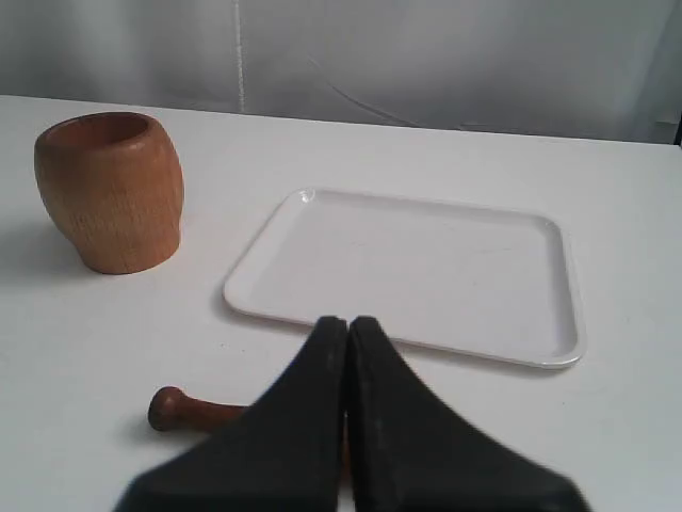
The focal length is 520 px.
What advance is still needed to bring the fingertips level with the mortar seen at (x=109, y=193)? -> Approximately 27.4 cm.
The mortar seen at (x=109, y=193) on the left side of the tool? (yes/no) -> Yes.
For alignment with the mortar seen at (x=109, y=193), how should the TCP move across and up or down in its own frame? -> 16.7 cm to the left; 3.3 cm down.
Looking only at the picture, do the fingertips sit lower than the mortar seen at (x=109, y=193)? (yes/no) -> Yes.
